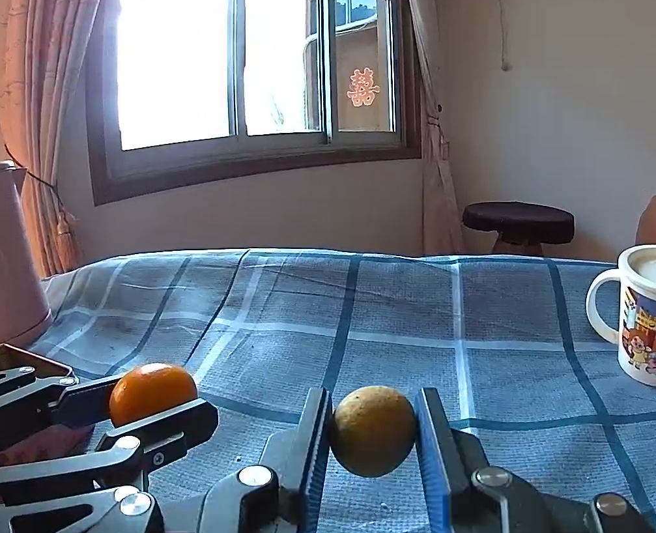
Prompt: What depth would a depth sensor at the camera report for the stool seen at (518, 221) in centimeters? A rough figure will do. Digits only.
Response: 178

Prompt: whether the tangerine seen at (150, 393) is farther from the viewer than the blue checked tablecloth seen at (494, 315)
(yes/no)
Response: no

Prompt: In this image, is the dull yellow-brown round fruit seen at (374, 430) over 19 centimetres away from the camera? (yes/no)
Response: no

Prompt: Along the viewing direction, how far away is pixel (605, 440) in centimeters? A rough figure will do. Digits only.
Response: 20

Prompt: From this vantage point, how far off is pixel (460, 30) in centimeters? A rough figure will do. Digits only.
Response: 217

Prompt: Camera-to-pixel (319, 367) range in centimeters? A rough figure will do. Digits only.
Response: 32

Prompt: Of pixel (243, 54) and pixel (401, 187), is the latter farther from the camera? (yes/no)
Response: yes

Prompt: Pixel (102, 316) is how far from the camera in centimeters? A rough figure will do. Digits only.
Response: 43

